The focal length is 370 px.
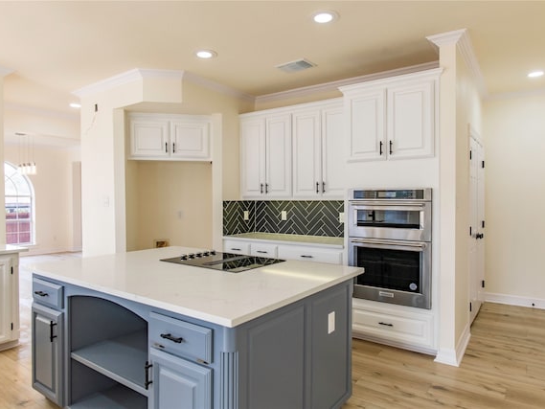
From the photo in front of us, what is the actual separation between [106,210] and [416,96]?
353cm

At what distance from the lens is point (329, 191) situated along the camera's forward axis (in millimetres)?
4057

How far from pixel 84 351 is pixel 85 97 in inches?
134

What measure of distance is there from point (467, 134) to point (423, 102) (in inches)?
27.3

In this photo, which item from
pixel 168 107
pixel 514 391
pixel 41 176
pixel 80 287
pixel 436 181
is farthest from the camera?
pixel 41 176

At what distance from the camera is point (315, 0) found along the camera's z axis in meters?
2.52

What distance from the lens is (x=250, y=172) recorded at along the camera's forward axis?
4628 millimetres

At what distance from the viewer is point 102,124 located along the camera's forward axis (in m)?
4.39

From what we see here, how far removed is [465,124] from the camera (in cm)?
341

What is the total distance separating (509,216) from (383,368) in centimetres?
295

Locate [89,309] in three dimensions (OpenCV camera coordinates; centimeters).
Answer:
(-117, 67, 240)

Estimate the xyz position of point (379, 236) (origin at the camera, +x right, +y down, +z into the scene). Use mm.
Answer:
(962, 283, 3303)

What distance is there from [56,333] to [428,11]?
3307mm

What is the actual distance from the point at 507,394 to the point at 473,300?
159 cm

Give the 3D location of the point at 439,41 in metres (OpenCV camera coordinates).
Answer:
(1.38, -1.35, 3.04)

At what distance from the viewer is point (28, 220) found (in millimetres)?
8921

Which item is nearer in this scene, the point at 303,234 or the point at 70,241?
the point at 303,234

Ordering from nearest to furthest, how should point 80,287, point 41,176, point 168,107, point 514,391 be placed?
point 80,287 → point 514,391 → point 168,107 → point 41,176

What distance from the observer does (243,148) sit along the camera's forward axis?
4677mm

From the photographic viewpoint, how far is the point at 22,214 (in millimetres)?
8837

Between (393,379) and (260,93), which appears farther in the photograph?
(260,93)

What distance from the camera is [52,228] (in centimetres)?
919

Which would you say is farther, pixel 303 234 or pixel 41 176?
pixel 41 176
